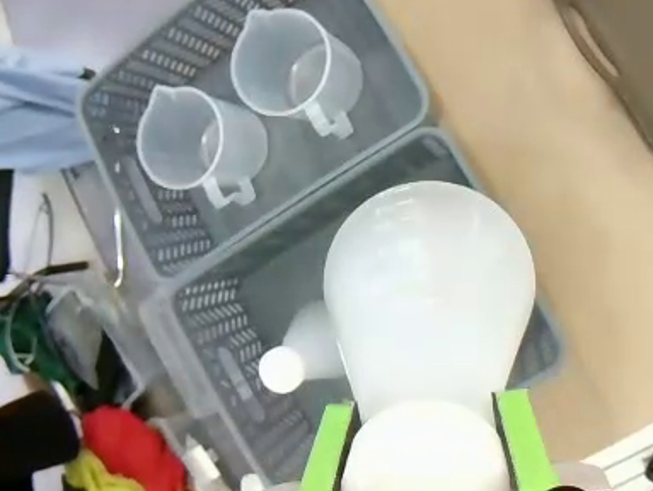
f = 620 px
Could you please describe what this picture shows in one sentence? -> A gripper with green-edged fingers holds a translucent white vessel above grey plastic baskets, one of which contains two clear jugs with handles.
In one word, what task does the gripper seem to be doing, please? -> Grasping
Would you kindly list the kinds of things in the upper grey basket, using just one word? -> Jugs
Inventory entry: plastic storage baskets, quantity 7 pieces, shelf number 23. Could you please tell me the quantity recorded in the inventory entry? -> The recorded quantity is 7 pieces.
quick q: the translucent white conical flask at 428,295 farther from cam than pixel 63,128? -> no
